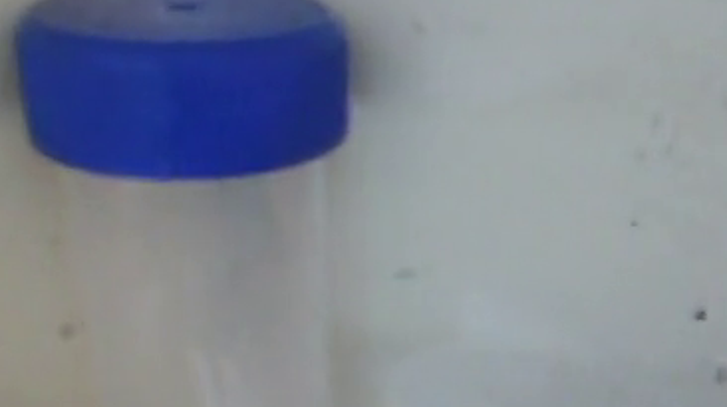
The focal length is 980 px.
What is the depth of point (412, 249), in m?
0.114
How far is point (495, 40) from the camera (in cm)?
10.3
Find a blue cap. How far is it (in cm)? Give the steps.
Pixel: (151, 82)
Opposite edges: (20, 81), (346, 81)
Apparent size = 346 - 20 = 326 px
Physical size ≈ 3.0 cm
Distance from the camera = focal length * physical size / apparent size = 980 * 3.0 / 326 = 9.0 cm
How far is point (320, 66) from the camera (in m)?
0.096
